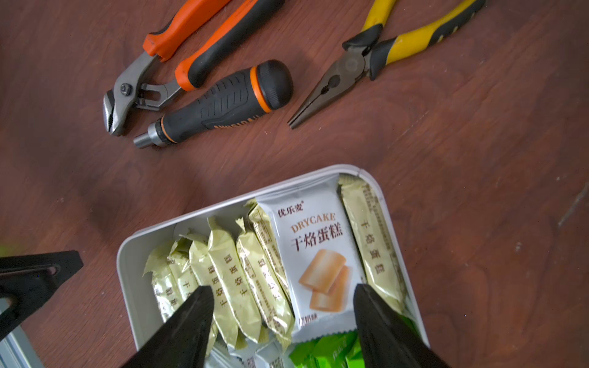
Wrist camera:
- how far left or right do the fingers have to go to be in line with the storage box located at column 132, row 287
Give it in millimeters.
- 124 mm to the left
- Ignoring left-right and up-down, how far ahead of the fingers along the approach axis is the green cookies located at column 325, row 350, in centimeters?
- approx. 1.0 cm
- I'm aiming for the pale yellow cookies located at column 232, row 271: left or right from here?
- left
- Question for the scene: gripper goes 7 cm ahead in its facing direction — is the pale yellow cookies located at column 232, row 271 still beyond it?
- nope
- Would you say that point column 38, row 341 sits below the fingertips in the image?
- yep
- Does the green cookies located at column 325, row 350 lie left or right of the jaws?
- right
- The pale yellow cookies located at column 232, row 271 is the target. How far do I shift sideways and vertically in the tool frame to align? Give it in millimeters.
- 39 mm to the left, 29 mm down
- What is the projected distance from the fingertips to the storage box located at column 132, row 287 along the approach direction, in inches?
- approx. 1.9 in
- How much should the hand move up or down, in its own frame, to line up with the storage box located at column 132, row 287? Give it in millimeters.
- 55 mm down
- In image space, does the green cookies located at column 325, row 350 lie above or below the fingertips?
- below
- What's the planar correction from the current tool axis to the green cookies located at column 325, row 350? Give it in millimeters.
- 24 mm to the right, 59 mm down
